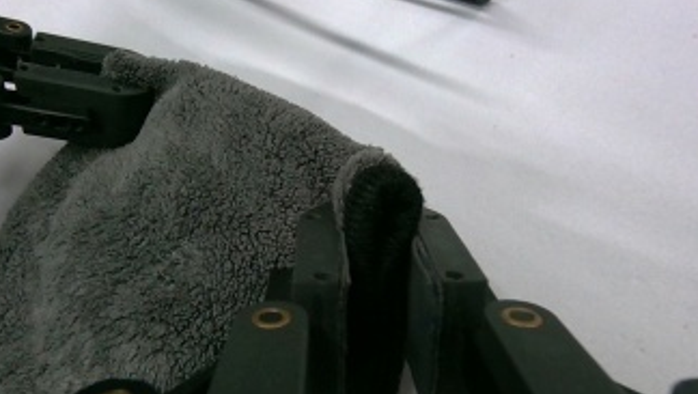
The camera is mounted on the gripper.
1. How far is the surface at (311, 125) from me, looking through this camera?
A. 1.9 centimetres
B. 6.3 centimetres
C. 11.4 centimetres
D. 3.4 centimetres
C
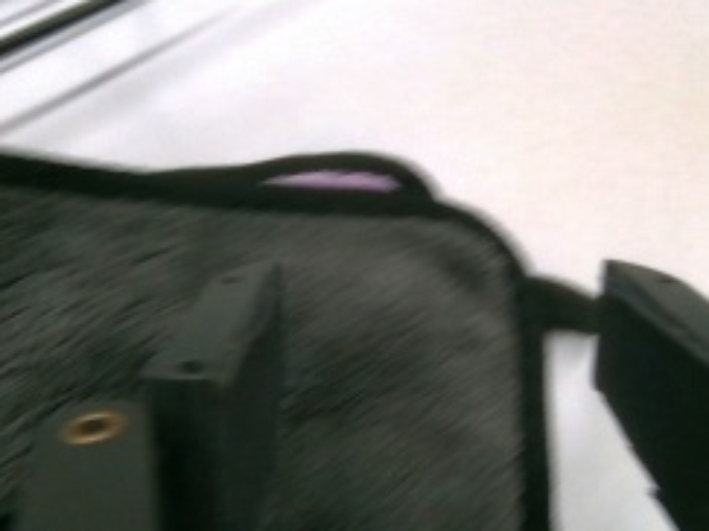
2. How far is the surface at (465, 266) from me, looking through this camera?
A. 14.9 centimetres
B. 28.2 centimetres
A
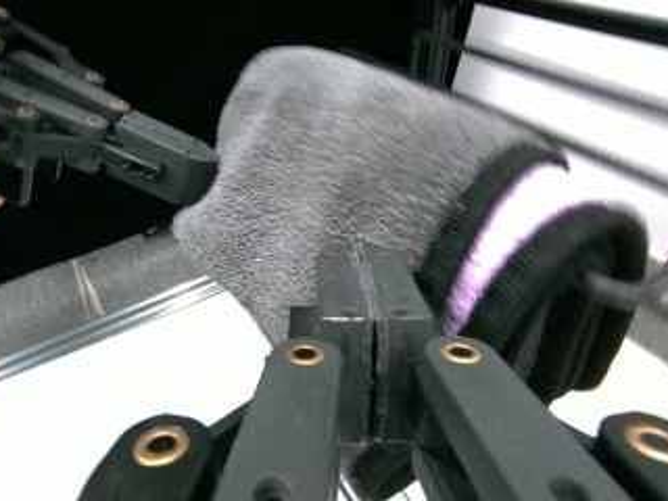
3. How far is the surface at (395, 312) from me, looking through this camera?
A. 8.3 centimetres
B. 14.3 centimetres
A
